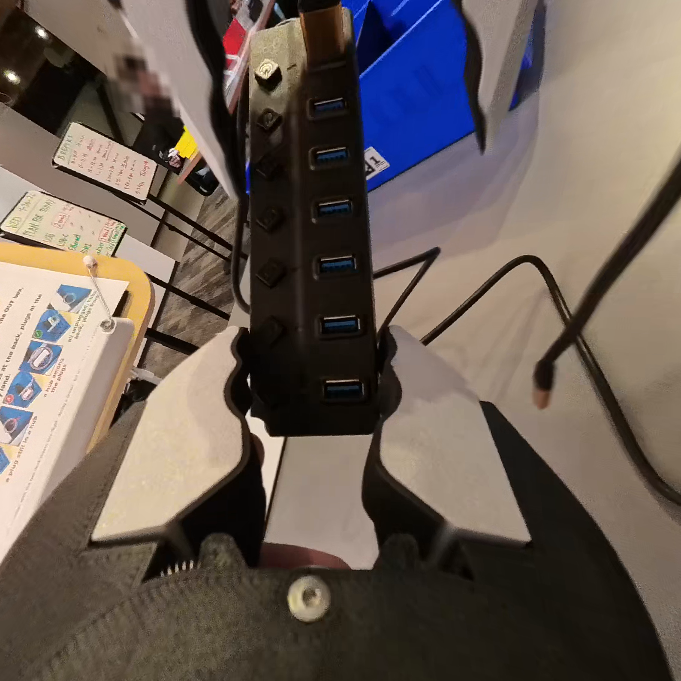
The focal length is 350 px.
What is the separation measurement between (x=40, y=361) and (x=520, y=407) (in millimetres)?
358

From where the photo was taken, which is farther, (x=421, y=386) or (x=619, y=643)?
(x=421, y=386)

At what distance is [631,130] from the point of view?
0.227 metres

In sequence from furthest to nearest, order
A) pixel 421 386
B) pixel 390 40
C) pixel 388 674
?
pixel 390 40
pixel 421 386
pixel 388 674

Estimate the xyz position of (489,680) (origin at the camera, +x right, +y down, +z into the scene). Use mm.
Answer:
(18, 41, 41)

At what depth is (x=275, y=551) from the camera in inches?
6.92

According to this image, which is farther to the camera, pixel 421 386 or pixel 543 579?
pixel 421 386

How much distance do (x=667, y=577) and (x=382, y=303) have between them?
0.764 ft

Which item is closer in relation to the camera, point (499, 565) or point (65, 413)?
point (499, 565)

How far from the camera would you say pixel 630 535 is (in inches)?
6.01

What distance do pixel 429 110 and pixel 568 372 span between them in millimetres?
239

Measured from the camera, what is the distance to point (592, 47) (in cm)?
27.0

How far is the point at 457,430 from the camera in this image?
8.2cm

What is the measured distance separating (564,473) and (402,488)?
0.495 ft

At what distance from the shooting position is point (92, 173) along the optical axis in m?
1.289

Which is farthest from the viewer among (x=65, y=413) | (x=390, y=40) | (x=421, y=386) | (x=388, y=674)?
(x=390, y=40)

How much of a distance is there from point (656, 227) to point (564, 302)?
0.172 feet

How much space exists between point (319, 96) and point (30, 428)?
0.304 metres

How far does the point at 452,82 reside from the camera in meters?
0.280

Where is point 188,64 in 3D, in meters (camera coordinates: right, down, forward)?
(-0.046, -0.083, 0.106)

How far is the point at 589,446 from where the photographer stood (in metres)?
0.175

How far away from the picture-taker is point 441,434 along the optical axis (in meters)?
0.081

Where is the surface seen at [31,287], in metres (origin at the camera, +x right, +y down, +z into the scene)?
(-0.283, -0.047, 0.296)
